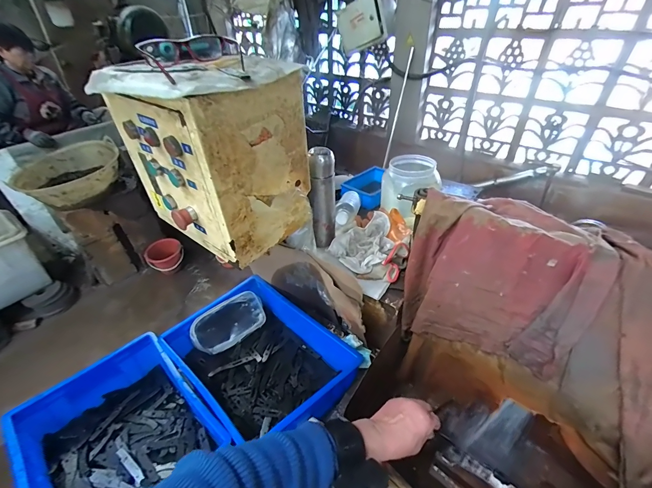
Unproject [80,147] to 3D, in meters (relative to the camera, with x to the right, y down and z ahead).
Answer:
(-1.433, -0.563, 1.843)

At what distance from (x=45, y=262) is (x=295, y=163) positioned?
226.6 cm

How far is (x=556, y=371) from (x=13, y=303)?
7.696 feet

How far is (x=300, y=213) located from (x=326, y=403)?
399mm

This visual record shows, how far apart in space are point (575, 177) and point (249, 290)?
2.13 metres

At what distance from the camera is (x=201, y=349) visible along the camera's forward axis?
814 mm

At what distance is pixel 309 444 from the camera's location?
1.232ft

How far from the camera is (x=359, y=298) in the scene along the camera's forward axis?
0.62 meters

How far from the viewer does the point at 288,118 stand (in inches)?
20.29

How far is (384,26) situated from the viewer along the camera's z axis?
7.435 ft

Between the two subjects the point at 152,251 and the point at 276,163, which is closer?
the point at 276,163

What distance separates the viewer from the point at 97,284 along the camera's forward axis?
192.6 cm

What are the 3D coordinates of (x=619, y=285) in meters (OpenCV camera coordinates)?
(0.406, 0.058, 0.436)

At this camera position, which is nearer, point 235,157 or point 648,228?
point 235,157

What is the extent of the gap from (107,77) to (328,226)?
19.73 inches

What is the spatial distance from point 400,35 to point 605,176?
162.7cm

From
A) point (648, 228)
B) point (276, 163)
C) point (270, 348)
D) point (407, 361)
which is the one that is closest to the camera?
point (276, 163)

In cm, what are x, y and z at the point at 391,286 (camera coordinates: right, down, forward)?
(14.0, 9.0, 67.3)

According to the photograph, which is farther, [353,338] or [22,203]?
[22,203]

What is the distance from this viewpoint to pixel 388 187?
88.3 cm

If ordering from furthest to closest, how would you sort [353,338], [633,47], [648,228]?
[648,228]
[633,47]
[353,338]

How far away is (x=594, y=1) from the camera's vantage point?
163.4cm

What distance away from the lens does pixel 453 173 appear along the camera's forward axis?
2454 mm
